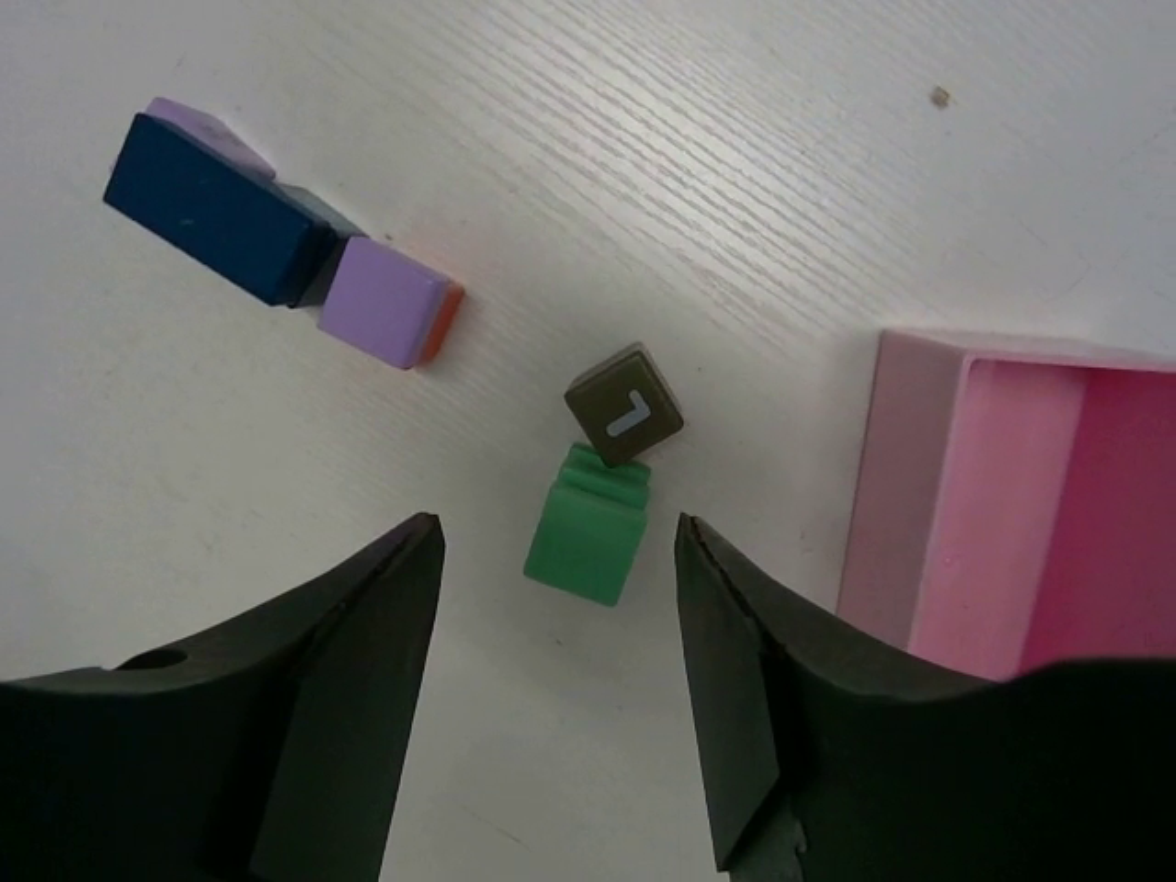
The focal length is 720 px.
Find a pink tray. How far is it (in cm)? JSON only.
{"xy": [1015, 528], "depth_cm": 25.6}
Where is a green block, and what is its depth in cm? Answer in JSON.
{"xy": [585, 542], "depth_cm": 21.0}
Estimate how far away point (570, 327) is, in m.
0.25
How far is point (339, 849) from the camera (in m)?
0.09
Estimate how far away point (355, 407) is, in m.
0.27
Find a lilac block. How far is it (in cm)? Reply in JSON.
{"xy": [197, 124], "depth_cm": 22.5}
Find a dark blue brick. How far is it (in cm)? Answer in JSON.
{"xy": [230, 219], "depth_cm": 21.0}
